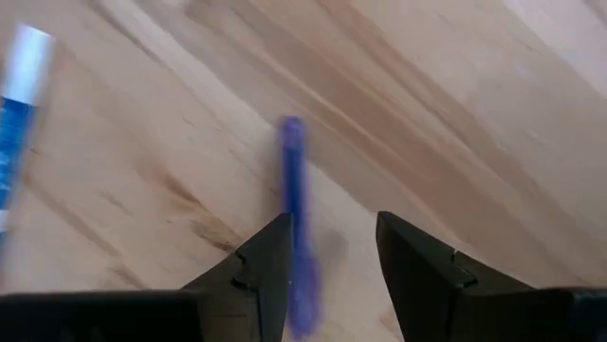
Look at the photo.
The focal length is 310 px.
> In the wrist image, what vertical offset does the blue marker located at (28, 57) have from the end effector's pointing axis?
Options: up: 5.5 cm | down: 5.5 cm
up: 5.5 cm
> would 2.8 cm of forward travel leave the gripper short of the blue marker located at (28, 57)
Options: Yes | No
Yes
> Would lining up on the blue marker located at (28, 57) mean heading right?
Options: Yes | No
No
